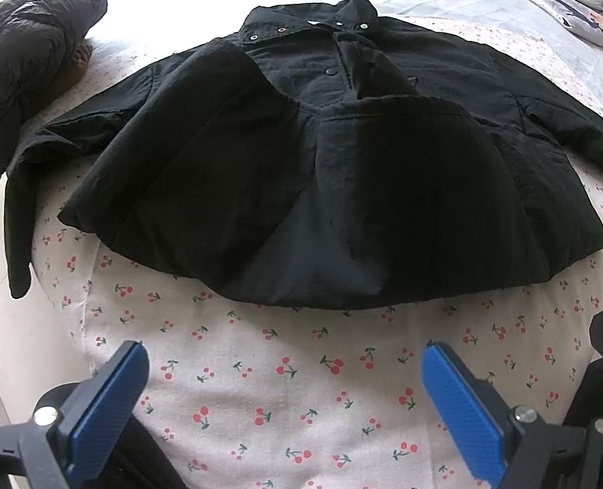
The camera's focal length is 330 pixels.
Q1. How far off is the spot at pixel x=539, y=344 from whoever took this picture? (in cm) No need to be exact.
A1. 24 centimetres

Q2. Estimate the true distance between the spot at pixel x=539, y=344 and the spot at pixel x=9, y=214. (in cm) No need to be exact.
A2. 57 centimetres

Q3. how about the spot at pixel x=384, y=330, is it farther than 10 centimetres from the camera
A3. Yes

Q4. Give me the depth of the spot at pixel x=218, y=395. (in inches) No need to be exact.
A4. 9 inches

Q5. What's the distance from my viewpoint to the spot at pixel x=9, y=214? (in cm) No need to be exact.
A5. 27 centimetres

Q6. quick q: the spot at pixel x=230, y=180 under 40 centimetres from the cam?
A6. Yes

